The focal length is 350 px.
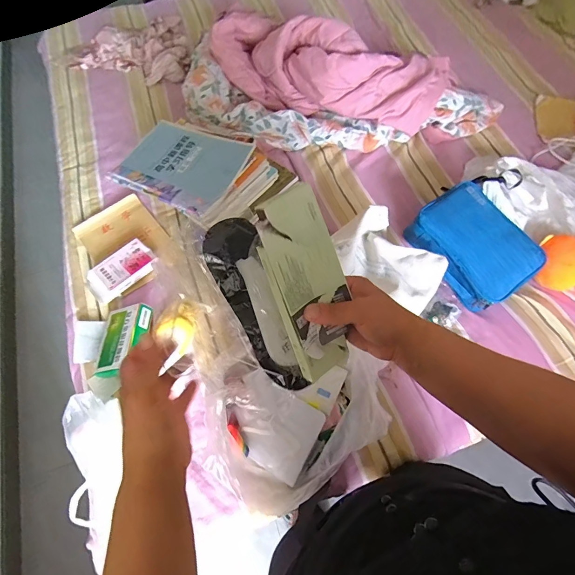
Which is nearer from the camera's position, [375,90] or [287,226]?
[287,226]

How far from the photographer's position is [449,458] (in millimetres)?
734

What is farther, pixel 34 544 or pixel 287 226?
pixel 34 544

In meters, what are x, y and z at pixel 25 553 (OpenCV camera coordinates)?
(-0.850, 0.864, 1.136)

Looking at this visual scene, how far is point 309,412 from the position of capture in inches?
26.79

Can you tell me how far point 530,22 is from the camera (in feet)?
4.50

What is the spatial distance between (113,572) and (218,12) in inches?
67.36

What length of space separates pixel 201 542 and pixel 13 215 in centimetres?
177.3

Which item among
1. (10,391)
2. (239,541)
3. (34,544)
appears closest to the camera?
(239,541)

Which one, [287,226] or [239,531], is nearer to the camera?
[287,226]

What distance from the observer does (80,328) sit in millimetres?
821

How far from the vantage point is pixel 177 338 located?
0.78 m

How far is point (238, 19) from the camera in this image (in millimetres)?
1068

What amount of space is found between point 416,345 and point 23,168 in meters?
2.27

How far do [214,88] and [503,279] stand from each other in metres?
0.91

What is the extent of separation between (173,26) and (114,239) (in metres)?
0.94

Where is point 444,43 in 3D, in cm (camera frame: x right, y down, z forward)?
(55.6, -86.0, 125.6)

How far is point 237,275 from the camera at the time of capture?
1.133ft

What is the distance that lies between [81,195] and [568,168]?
1391 millimetres

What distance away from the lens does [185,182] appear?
2.693 ft

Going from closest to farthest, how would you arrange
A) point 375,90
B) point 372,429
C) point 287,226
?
1. point 287,226
2. point 372,429
3. point 375,90

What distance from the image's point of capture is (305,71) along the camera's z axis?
1.00 metres

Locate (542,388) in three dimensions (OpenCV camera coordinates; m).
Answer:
(0.221, 0.088, 0.304)
